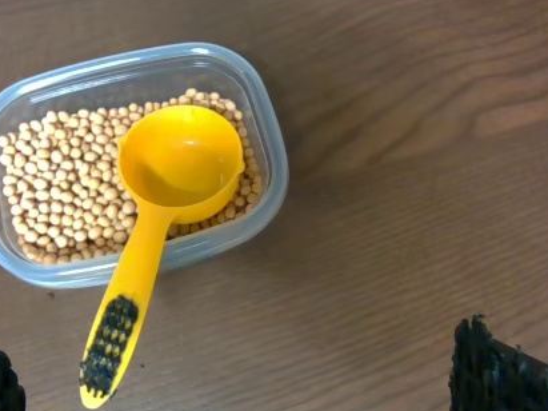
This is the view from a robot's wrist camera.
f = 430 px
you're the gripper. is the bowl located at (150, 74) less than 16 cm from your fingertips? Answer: No
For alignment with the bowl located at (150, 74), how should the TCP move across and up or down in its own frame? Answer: Go 4.2 cm left and 5.0 cm up.
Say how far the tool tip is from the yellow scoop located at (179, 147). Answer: The gap is 17.4 cm.
